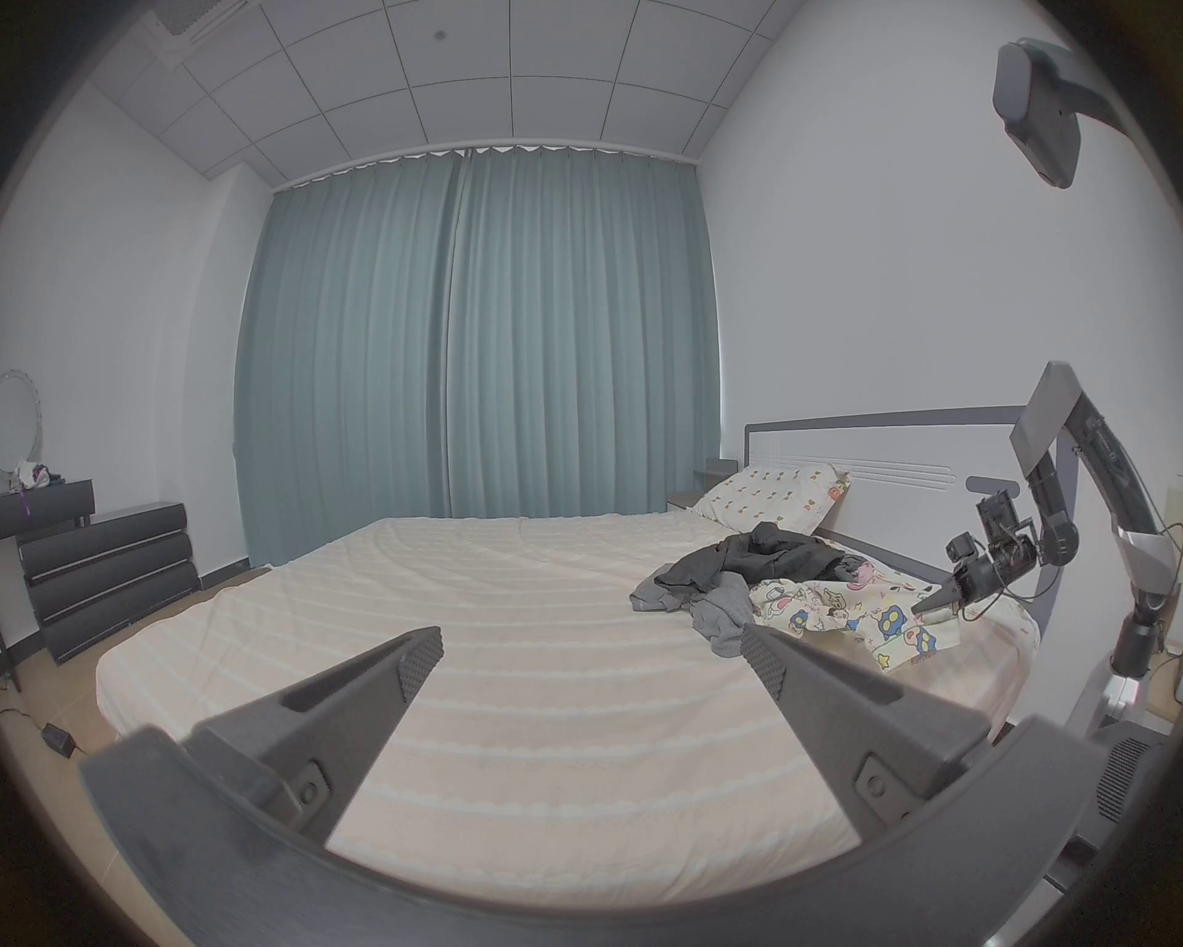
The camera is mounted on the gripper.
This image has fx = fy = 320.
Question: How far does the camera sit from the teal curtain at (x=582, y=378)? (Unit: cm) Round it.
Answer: ~183 cm.

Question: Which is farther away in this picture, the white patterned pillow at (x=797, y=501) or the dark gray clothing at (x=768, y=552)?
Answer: The white patterned pillow.

